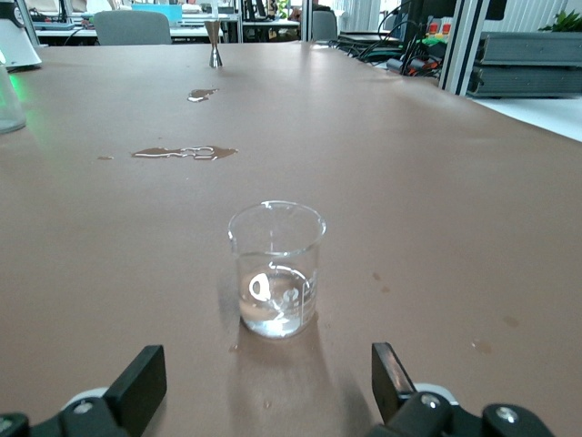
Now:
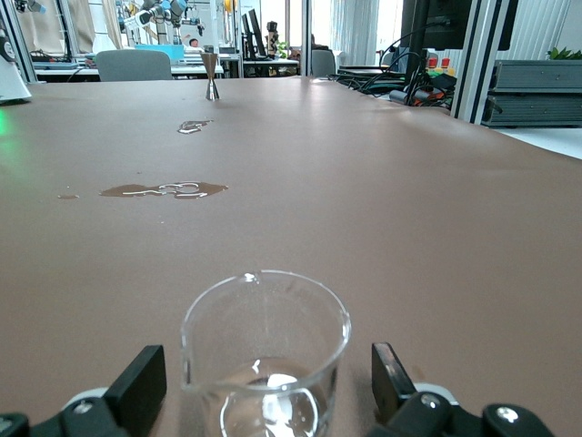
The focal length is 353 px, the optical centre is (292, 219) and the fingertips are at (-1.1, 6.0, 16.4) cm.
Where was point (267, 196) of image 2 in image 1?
[272, 158]
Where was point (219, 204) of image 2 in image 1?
[232, 164]
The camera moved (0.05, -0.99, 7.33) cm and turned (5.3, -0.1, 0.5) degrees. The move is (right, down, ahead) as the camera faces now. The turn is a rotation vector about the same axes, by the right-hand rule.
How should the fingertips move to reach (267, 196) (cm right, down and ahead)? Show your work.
In image 1: (272, 158)
Lens distortion: small
With the camera's turn undone = (272, 158) rotated by (-5.3, 0.1, -0.5) degrees = (272, 191)
Parallax in x = 272 - 267 = 5 px, too small to triangulate
Depth by eye ≈ 34.8 cm
Right of the camera = (x - centre x) * depth / focal length = (267 - 292) * 34.8 / 353 = -2.5 cm
Down from the camera = (y - centre y) * depth / focal length = (196 - 219) * 34.8 / 353 = -2.3 cm
From the fingertips = (right, down, depth) - fingertips = (-2.5, -2.3, 34.8) - (-1.1, 6.0, 16.4) = (-1.4, -8.3, 18.4) cm
Between the fingers? no
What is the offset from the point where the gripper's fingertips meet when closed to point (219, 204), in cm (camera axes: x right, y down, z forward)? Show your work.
In image 1: (232, 164)
Lens distortion: small
With the camera's turn undone = (232, 164) rotated by (-5.3, 0.1, -0.5) degrees = (233, 198)
Parallax in x = 233 - 219 = 14 px
Pixels from centre = 233 - 292 = -59 px
Depth = (focal length * move right - pixels from centre * move ahead) / parallax = (353 * 0.05 - (-59) * 7.33) / 14 = (17.65 - (-432.47)) / 14 = 450.12 / 14 = 32.2 cm
Right of the camera = (x - centre x) * depth / focal length = (219 - 292) * 32.2 / 353 = -6.7 cm
Down from the camera = (y - centre y) * depth / focal length = (204 - 219) * 32.2 / 353 = -1.4 cm
From the fingertips = (right, down, depth) - fingertips = (-6.7, -1.4, 32.2) - (-1.1, 6.0, 16.4) = (-5.6, -7.4, 15.8) cm
Between the fingers? no
